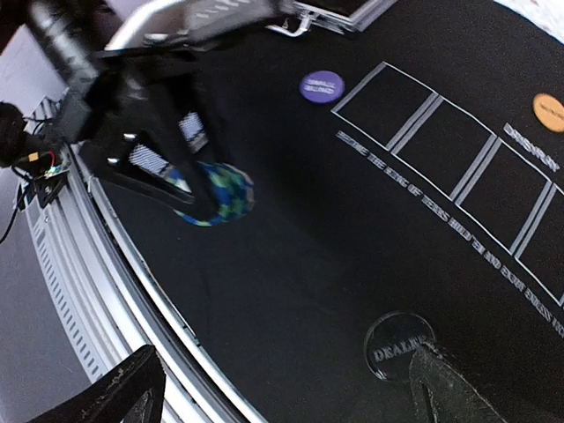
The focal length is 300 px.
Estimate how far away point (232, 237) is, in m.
0.28
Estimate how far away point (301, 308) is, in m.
0.25
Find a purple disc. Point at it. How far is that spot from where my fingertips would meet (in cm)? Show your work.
Where the fingertips would meet: pixel (287, 363), depth ≈ 9.3 cm
Purple disc: pixel (322, 87), depth ≈ 31.0 cm
Ahead = object depth - fingertip depth = 31.0 - 9.3 = 21.7 cm
Right of the fingertips ≈ 4.1 cm
Down from the fingertips ≈ -18.6 cm
Total distance = √(ahead² + right² + down²) = √(21.7² + 4.1² + (-18.6)²) = 28.9 cm
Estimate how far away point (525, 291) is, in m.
0.20
